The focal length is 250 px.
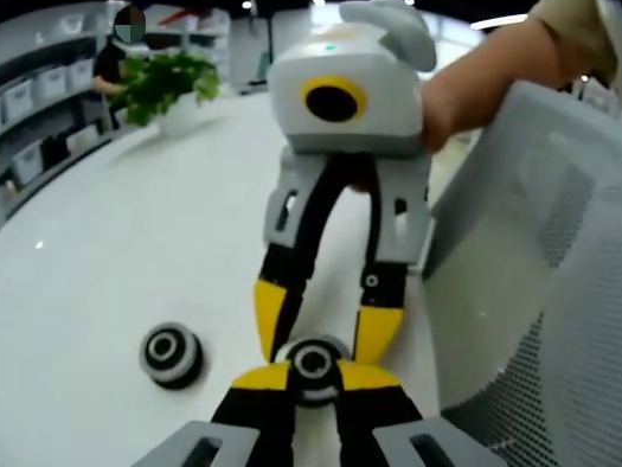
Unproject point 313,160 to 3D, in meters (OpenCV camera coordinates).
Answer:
(0.001, -0.042, 0.142)

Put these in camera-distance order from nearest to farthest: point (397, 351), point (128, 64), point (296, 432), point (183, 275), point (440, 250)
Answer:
1. point (296, 432)
2. point (397, 351)
3. point (183, 275)
4. point (440, 250)
5. point (128, 64)

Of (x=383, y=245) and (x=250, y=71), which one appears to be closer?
(x=383, y=245)

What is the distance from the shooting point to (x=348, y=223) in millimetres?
254

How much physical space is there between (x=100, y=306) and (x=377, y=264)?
0.781ft

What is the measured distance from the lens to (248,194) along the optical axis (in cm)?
31.0

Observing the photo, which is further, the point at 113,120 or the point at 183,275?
the point at 113,120

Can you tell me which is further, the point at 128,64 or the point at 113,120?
the point at 113,120

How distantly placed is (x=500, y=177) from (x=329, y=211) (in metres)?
0.152

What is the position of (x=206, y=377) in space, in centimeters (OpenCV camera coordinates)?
(-6.5, 8.9, 12.9)

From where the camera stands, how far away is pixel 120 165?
51.2cm

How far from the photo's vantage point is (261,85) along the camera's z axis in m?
1.663

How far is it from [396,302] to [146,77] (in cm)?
76.9

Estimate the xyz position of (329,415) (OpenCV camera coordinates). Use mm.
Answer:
(11, 100, 113)

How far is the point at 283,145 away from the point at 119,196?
328 millimetres

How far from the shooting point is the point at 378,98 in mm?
89

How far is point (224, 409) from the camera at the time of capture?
0.203ft

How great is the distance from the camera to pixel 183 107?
621mm

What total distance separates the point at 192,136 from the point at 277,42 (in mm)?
4583

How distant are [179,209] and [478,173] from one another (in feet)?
1.105

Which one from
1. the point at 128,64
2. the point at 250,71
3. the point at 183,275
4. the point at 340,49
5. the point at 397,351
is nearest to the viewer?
the point at 340,49

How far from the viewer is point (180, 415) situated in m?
0.106

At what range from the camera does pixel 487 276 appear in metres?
0.161
